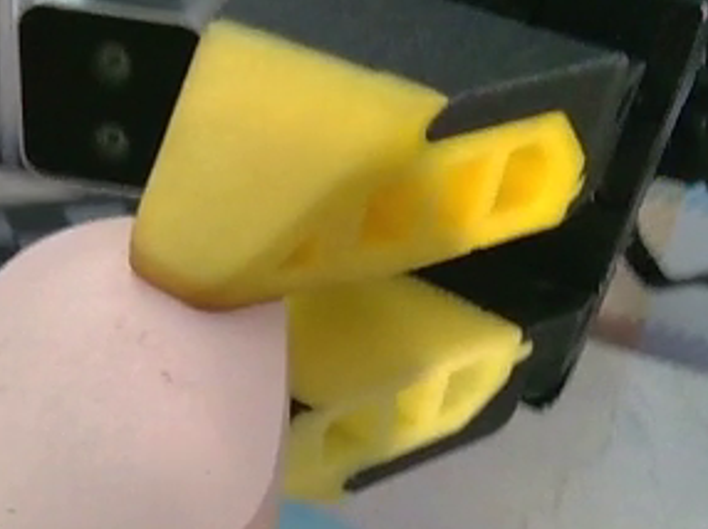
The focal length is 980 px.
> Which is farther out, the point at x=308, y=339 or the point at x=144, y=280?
The point at x=308, y=339.
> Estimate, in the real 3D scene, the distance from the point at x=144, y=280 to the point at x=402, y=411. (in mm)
Roughly 54 millimeters.
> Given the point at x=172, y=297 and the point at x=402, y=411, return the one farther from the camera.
The point at x=402, y=411.
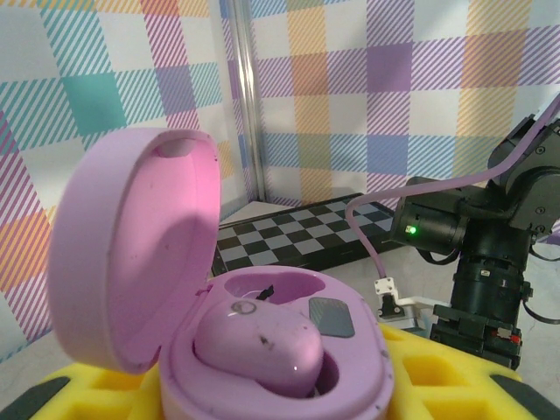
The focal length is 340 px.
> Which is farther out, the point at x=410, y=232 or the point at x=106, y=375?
The point at x=410, y=232.
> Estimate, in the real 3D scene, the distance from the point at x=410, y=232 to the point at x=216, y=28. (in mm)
Roughly 653 millimeters.
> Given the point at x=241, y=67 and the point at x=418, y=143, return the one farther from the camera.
The point at x=241, y=67.
